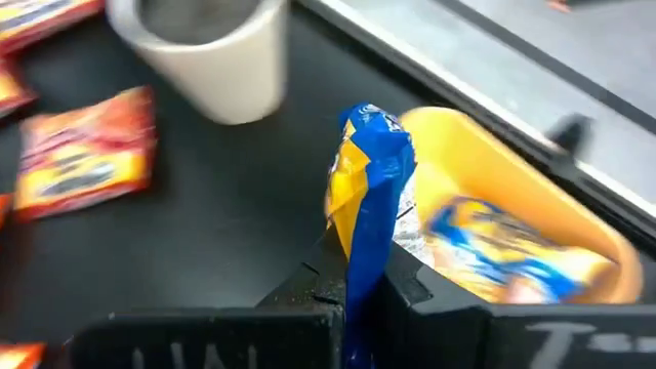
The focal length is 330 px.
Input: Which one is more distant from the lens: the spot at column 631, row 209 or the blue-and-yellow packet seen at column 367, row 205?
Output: the spot at column 631, row 209
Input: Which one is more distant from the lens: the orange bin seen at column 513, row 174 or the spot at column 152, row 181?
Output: the spot at column 152, row 181
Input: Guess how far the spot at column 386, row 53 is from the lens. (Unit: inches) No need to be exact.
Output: 16 in
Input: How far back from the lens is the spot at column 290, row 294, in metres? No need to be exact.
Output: 0.06 m
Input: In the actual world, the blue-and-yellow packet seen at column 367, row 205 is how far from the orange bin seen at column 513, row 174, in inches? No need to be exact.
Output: 11 in
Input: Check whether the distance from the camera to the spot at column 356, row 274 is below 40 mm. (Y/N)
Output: N
